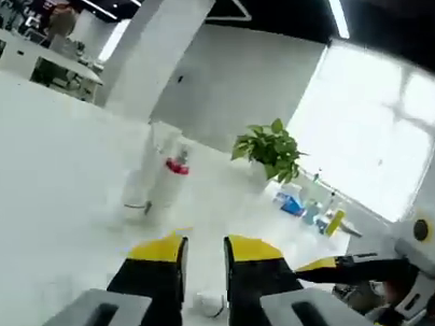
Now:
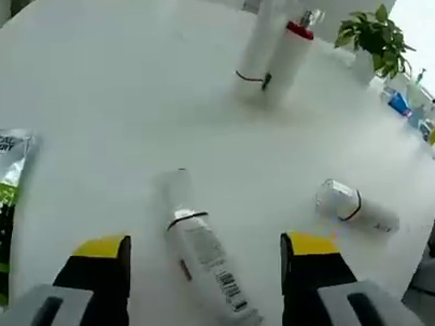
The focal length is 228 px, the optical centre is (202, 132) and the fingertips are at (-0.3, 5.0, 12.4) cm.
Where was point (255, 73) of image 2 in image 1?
[138, 202]
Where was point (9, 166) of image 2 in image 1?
out of view
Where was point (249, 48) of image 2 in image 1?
[132, 181]
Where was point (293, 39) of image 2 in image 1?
[170, 175]
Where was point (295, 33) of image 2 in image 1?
[171, 170]
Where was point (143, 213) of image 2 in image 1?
[51, 303]
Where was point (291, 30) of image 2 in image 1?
[168, 167]
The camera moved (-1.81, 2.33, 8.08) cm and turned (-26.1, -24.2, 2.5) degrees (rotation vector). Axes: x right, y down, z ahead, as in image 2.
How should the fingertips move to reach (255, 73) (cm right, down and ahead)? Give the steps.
Match in image 1: (138, 202)
Lens distortion: too large to triangulate
Depth ≈ 30.1 cm
Right of the camera ≈ 7.3 cm
Down from the camera ≈ -8.0 cm
Offset = (right, down, depth) - fingertips = (7.3, -8.0, 30.1) - (-0.3, 5.0, 12.4) = (7.6, -13.0, 17.7) cm
Would closing now pinch that exact spot? no
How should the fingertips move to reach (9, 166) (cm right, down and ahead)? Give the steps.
Match in image 1: out of view, so can't triangulate
Depth ≈ 14.2 cm
Right of the camera ≈ -16.8 cm
Down from the camera ≈ 3.0 cm
Offset = (right, down, depth) - fingertips = (-16.8, 3.0, 14.2) - (-0.3, 5.0, 12.4) = (-16.5, -2.0, 1.8) cm
Would closing now pinch that exact spot? no
